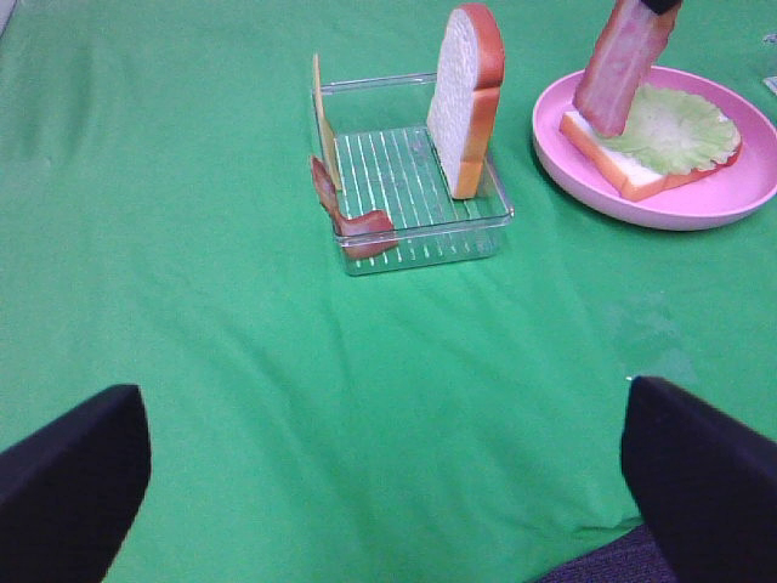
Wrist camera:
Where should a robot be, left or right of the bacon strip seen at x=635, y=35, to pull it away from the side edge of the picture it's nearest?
left
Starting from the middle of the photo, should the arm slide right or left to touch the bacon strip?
right
